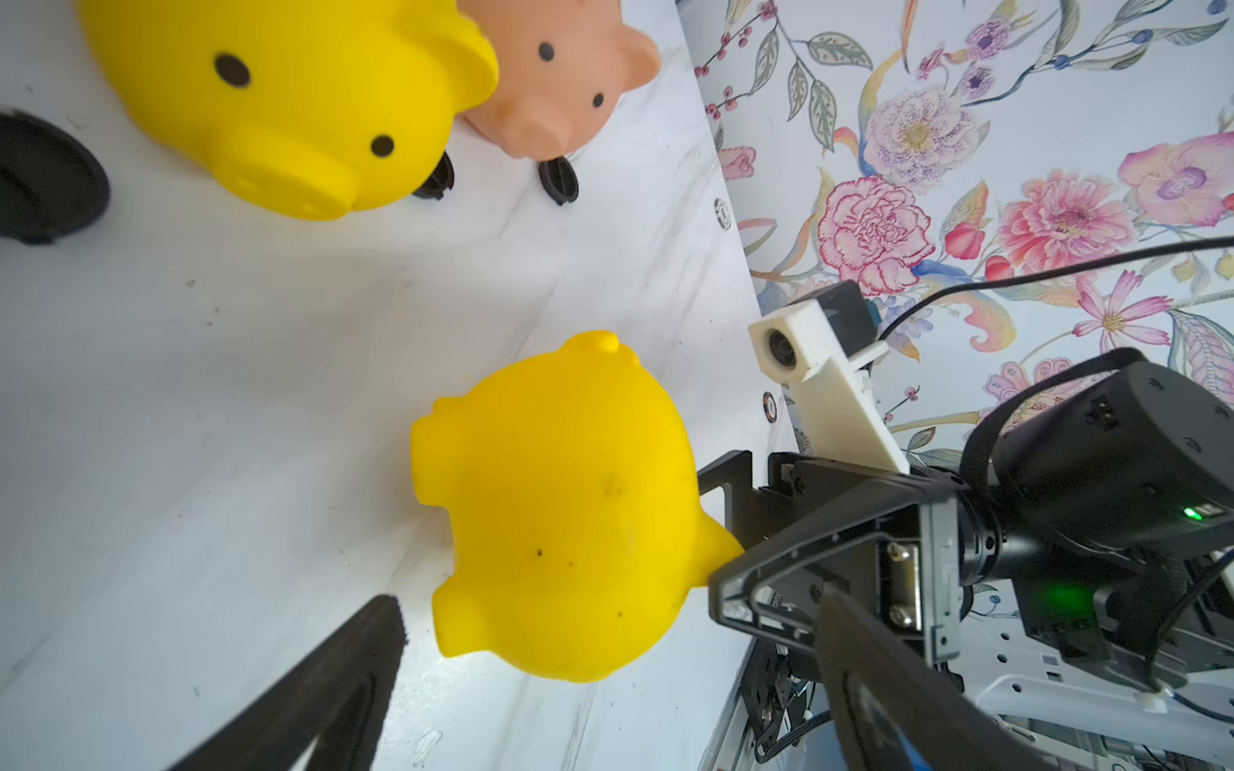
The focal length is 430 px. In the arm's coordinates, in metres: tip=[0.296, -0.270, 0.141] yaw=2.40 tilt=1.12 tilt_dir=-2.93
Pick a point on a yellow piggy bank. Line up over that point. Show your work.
Yellow piggy bank: pixel (310, 97)
Going straight down, the gripper lands at: (467, 602)
Gap right in the image: about -0.069 m
Gap up in the image: about 0.121 m
Image right, in the arm's axes = (cos(yaw), sin(yaw)) = (cos(2.40), sin(2.40)) = (-0.737, 0.675)
Image up, in the arm's axes = (-sin(yaw), cos(yaw)) = (-0.675, -0.737)
Move = gap right * image right + gap up * image up = -0.069 * (-0.737, 0.675) + 0.121 * (-0.675, -0.737) = (-0.031, -0.136) m
Target = tip + move = (0.296, -0.270) + (-0.031, -0.136) = (0.265, -0.406) m
Length of the move = sqrt((-0.031)^2 + (-0.136)^2) = 0.139 m
Lined up before moving (within 0.02 m)? 0.139 >= 0.02, so no
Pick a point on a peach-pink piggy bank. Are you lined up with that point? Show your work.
Peach-pink piggy bank: pixel (572, 57)
Going straight down, the gripper lands at: (467, 602)
Gap right in the image: about 0.017 m
Gap up in the image: about 0.220 m
Image right, in the arm's axes = (cos(yaw), sin(yaw)) = (cos(2.40), sin(2.40)) = (-0.737, 0.675)
Image up, in the arm's axes = (-sin(yaw), cos(yaw)) = (-0.675, -0.737)
Move = gap right * image right + gap up * image up = 0.017 * (-0.737, 0.675) + 0.220 * (-0.675, -0.737) = (-0.161, -0.151) m
Target = tip + move = (0.296, -0.270) + (-0.161, -0.151) = (0.135, -0.421) m
Length of the move = sqrt((-0.161)^2 + (-0.151)^2) = 0.221 m
Lined up (within 0.02 m)? 0.221 >= 0.02, so no
